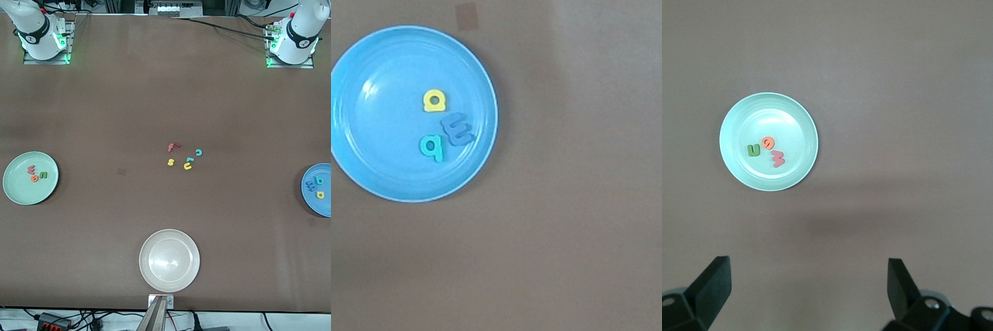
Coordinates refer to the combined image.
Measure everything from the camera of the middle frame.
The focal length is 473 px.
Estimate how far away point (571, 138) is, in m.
0.558
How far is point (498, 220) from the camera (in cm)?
57.2
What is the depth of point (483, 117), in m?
0.545
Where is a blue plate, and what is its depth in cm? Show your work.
Pixel: (381, 142)
Edges: (409, 25), (409, 202)
Size in pixels = 202 - 25 = 177 px
True size ≈ 19.9 cm
Distance from the camera = focal length × true size / size in pixels = 473 × 19.9 / 177 = 53.2 cm
